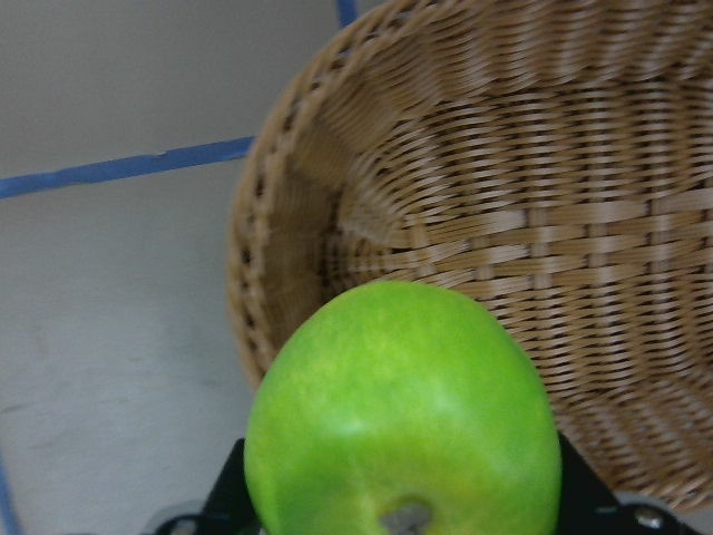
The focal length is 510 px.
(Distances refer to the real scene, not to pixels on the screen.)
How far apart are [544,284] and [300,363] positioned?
19.0 centimetres

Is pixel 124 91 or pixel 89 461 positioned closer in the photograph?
pixel 124 91

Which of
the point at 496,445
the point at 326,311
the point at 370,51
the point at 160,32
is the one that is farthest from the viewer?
the point at 160,32

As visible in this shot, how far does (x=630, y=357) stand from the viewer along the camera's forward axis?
0.29 metres

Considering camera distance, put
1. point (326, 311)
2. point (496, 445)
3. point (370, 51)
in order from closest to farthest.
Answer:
point (496, 445), point (326, 311), point (370, 51)

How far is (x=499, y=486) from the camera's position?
117 mm

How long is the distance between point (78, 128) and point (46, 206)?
4.5 centimetres

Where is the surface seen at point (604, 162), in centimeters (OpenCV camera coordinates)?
(12.9, -5.4, 27.4)

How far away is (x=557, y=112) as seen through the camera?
0.888 feet

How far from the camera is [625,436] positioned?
267mm

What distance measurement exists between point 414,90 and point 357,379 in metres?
0.17

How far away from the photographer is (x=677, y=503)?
0.24 m

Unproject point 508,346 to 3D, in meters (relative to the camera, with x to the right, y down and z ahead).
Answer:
(0.038, 0.022, 0.136)

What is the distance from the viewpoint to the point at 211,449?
29.6 cm

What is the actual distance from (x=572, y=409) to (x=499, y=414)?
7.42 inches

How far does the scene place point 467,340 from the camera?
0.13m

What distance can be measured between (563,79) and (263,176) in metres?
0.17

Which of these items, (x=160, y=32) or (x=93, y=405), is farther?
(x=93, y=405)

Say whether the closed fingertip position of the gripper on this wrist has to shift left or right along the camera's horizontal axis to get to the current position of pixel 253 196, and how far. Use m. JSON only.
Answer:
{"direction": "left", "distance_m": 0.056}

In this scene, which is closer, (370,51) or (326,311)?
(326,311)

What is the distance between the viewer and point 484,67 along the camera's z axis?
24.8cm

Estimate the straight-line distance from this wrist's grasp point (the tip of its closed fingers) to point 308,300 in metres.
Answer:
0.12

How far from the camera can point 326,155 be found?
0.794 ft

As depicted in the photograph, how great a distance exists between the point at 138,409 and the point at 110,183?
12.6cm

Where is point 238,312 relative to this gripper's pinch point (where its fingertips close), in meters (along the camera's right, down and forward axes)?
(-0.064, -0.039, 0.060)

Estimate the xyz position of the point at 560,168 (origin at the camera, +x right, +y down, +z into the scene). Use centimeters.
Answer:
(10.5, -5.1, 27.4)

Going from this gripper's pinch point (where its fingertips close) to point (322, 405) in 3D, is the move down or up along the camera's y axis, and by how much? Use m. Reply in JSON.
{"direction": "up", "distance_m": 0.026}
